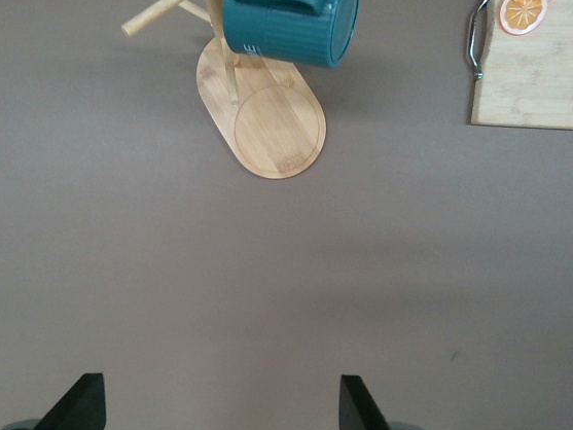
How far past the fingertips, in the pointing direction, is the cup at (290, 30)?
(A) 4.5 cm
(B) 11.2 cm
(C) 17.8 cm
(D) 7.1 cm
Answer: C
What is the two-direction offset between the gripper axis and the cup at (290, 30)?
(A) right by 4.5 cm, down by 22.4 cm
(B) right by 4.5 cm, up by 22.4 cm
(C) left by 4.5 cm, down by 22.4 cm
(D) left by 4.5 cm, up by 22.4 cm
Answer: B
